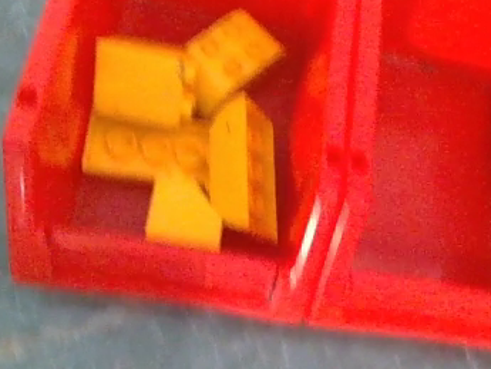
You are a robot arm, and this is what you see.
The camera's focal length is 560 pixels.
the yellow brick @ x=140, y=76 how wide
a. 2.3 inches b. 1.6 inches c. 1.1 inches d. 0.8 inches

b. 1.6 inches

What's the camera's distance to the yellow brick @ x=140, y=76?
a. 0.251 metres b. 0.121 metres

a. 0.251 metres

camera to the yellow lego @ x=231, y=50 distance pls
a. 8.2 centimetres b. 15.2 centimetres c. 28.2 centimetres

c. 28.2 centimetres

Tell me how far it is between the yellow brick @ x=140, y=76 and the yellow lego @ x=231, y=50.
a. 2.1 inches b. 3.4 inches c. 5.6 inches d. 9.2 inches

a. 2.1 inches

